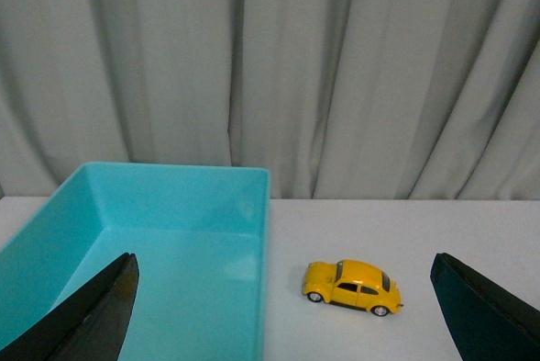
Q: In a left-right flipped copy of this image, is the gripper to the left or right of the toy near (352, 287)?
A: right
Q: In the camera image, which side of the toy near (352, 287), right or left, is the one farther from the gripper?
A: right
